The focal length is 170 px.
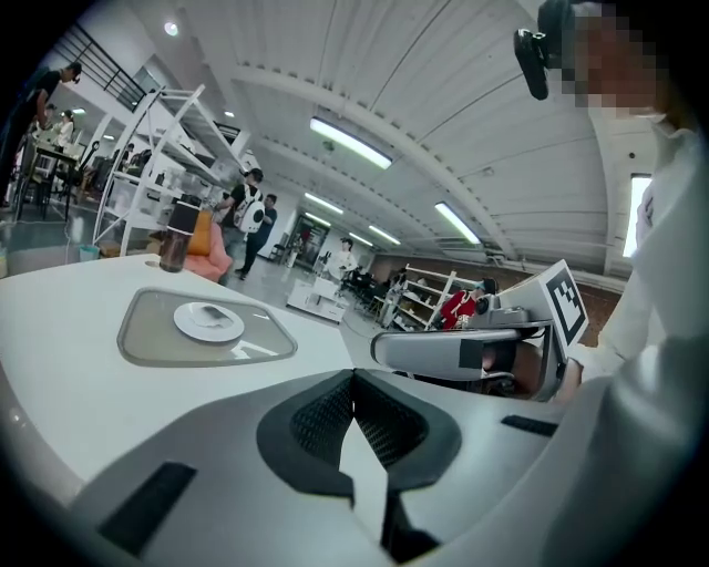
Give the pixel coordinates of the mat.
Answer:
[145,338]

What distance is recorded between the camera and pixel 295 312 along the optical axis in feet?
8.279

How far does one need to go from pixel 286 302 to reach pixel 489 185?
11.867 feet

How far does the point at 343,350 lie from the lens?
0.510 meters

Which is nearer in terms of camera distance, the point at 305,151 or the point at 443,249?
the point at 305,151

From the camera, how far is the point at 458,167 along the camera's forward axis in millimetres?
1760

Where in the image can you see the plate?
(189, 327)

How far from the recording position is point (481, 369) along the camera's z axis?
89mm

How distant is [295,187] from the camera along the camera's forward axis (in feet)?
14.885

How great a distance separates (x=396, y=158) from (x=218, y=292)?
2.893 m

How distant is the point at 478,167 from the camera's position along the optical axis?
1573mm

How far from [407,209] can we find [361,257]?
2019 mm

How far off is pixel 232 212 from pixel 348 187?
262.8 cm

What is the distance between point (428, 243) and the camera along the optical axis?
4481mm

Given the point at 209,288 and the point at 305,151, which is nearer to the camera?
the point at 209,288

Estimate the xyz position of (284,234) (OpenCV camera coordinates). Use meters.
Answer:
(-2.100, -1.553, 4.838)

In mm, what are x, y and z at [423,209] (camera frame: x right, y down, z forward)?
(1574, -1652, 3356)

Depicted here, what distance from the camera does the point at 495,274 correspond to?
3.101m

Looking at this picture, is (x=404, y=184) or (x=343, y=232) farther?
(x=343, y=232)
